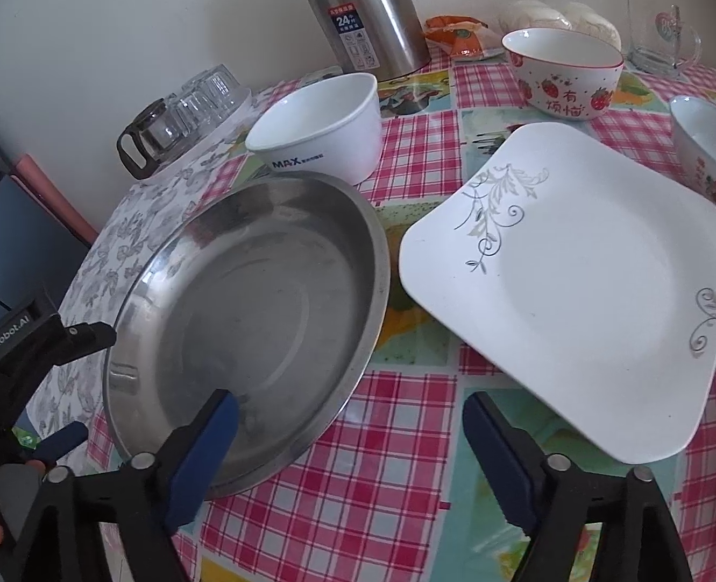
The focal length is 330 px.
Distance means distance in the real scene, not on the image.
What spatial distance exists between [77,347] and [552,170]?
0.985 ft

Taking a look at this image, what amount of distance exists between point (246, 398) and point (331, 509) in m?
0.084

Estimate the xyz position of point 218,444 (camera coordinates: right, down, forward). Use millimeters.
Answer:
(-42, 46, 86)

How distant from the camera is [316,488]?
13.8cm

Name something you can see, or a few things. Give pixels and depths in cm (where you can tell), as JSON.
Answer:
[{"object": "steel plate", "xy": [245, 321], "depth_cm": 21.5}, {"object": "dark-handled glass jug", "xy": [148, 138]}]

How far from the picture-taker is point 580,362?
0.123 m

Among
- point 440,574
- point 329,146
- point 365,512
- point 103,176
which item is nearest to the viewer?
point 440,574

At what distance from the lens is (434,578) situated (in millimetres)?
97

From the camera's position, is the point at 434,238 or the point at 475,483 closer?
the point at 475,483

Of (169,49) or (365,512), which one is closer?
(365,512)

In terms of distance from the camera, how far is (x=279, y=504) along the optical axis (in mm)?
137

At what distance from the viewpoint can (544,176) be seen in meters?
0.177

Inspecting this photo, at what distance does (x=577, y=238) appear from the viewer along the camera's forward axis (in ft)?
0.509

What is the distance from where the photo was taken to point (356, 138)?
0.718 ft

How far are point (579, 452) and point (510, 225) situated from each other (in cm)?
12.7

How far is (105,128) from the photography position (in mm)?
670

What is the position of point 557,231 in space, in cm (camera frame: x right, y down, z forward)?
(11.4, -3.4, 16.2)

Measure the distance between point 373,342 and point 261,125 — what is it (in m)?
0.222
